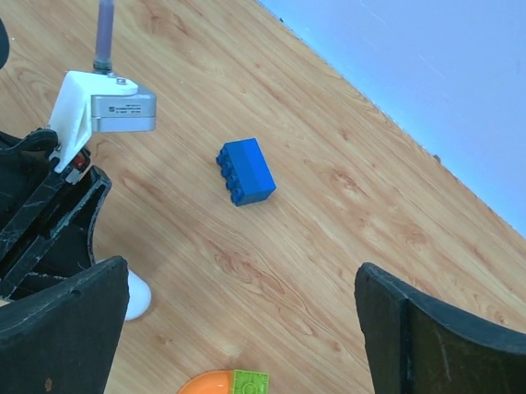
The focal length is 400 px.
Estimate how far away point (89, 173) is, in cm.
24.6
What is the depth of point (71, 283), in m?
0.118
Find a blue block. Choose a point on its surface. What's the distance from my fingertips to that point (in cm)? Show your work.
Where the fingertips would meet: at (240, 266), depth ≈ 14.9 cm
Blue block: at (251, 186), depth ≈ 41.8 cm
Ahead = object depth - fingertip depth = 41.8 - 14.9 = 26.9 cm
Right of the fingertips ≈ 0.0 cm
Down from the fingertips ≈ -5.2 cm
Distance = sqrt(ahead^2 + right^2 + down^2) = sqrt(26.9^2 + 0.0^2 + (-5.2)^2) = 27.4 cm
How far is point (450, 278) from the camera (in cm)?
50.9
